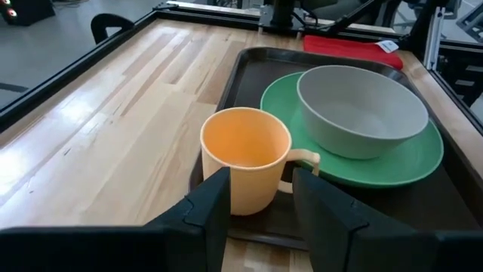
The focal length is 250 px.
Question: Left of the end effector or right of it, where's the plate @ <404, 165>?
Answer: right

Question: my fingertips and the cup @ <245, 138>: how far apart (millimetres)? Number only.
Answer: 169

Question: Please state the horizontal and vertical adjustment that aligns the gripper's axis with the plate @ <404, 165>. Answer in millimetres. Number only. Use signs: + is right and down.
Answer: (201, 88)

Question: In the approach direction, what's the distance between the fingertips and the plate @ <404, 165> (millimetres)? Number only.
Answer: 191

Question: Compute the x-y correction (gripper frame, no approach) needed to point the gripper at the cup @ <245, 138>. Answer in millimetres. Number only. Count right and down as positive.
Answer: (-8, 40)

